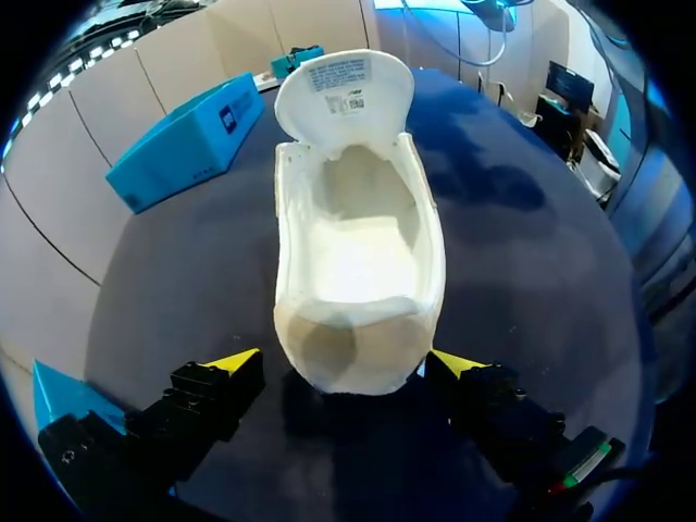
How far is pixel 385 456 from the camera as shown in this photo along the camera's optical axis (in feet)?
0.40

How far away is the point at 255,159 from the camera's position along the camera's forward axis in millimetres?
353

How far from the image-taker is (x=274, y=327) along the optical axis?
7.34 inches

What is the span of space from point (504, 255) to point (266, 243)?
24.6cm

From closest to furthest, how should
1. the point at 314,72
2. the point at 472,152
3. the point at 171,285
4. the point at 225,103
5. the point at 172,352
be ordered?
the point at 314,72, the point at 172,352, the point at 171,285, the point at 472,152, the point at 225,103

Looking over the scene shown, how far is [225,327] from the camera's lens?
0.631 feet

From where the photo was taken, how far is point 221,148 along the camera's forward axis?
0.33m

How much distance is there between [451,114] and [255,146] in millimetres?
404

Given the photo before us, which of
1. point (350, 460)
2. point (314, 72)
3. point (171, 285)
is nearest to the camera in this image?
point (314, 72)

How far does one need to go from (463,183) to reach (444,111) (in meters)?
0.26

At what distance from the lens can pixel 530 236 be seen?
7.51 inches

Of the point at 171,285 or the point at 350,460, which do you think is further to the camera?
the point at 171,285

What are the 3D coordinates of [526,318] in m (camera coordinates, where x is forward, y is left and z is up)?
(0.151, -0.158, -0.045)

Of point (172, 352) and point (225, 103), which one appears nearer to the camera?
point (172, 352)

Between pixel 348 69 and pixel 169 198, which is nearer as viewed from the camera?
pixel 348 69

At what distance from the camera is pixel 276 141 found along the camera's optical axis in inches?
14.79

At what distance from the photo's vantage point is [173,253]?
0.865ft

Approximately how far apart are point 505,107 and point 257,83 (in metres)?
1.93

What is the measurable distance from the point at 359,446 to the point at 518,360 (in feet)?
0.46

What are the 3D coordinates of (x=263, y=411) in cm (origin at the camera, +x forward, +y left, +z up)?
(14.9, 6.5, -11.6)

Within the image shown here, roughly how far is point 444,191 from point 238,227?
251 millimetres

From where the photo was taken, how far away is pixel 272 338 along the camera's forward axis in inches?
7.13

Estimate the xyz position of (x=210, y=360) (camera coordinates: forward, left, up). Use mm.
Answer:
(176, 127, -88)
